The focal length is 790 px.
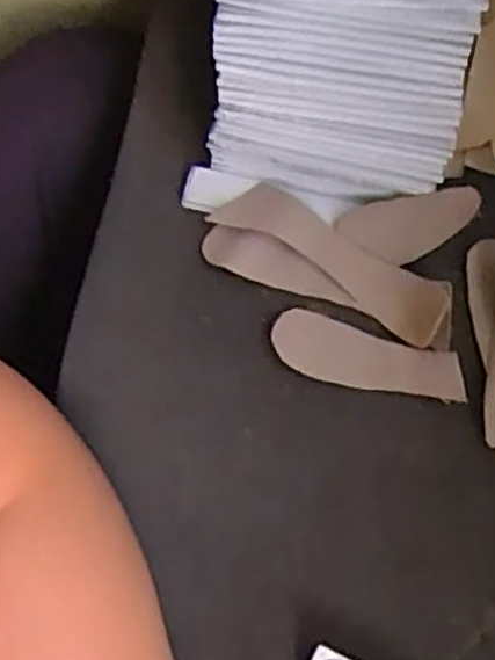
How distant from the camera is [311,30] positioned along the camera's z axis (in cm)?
32.4

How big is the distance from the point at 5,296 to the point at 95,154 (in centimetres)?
8.3

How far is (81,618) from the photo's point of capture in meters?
0.27

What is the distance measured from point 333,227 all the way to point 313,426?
0.09 metres

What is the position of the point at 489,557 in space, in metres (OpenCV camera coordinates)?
(0.100, 0.093, 0.328)

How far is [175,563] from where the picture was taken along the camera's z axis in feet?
1.09

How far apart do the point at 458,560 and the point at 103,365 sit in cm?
17.0

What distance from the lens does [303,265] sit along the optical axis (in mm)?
367

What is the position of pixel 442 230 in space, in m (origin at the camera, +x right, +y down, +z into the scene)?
(0.089, -0.046, 0.351)

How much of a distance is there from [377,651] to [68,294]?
0.650ft

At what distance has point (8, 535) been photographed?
26.6 cm

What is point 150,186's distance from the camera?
387mm

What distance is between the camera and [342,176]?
14.34 inches

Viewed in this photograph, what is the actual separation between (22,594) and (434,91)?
245 mm

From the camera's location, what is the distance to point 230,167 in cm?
37.7

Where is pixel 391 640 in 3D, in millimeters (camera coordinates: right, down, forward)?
(58, 122, 321)

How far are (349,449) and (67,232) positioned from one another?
0.17 metres

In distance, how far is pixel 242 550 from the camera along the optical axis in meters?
0.34
